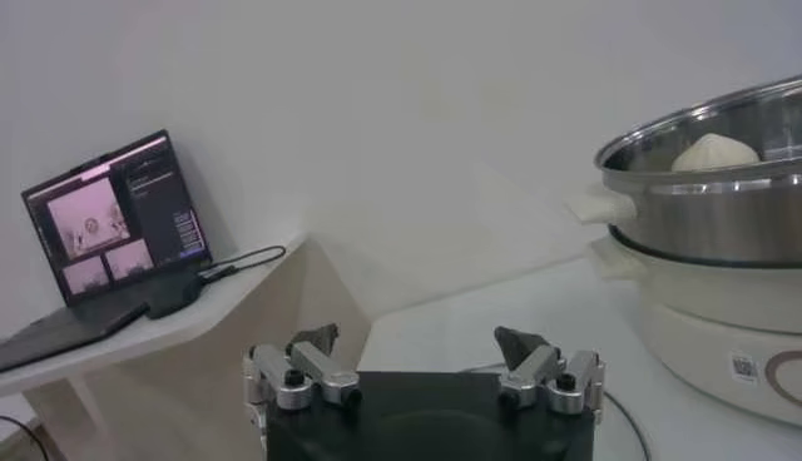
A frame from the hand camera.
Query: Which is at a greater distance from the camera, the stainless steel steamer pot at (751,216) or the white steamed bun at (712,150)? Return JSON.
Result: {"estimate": "white steamed bun"}
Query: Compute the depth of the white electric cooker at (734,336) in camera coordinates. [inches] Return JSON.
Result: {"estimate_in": 12.5}
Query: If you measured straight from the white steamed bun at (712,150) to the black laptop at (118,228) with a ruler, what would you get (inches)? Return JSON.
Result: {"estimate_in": 36.1}
